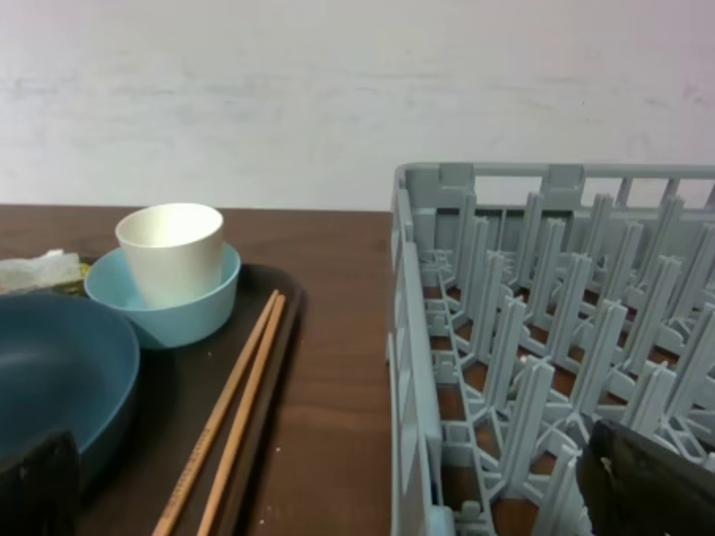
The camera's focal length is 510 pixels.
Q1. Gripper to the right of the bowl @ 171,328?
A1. Yes.

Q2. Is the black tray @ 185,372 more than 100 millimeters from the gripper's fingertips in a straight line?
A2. Yes.

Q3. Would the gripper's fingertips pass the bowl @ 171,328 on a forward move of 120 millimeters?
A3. No.

